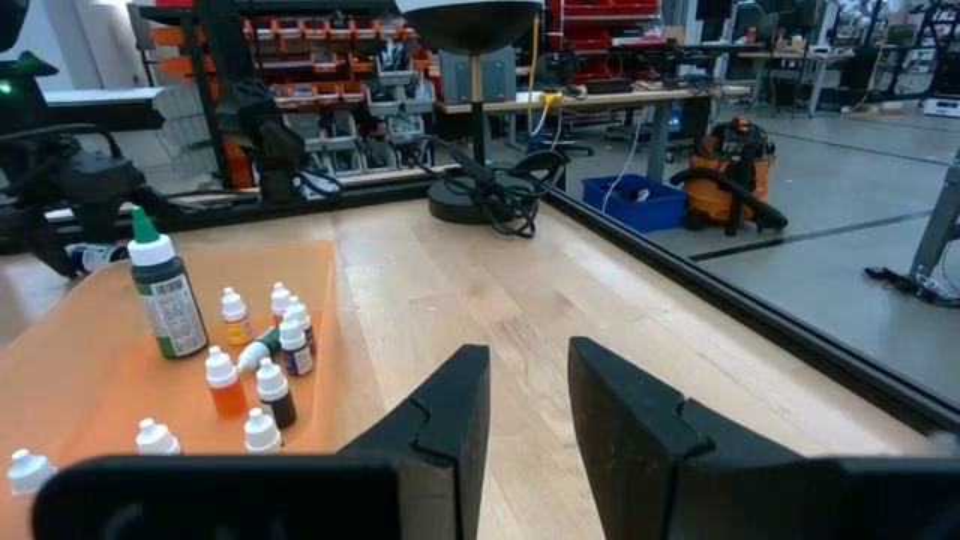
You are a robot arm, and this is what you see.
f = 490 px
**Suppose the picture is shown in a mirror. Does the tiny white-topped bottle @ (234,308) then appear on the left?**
No

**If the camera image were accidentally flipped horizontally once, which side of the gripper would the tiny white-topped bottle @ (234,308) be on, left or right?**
Right

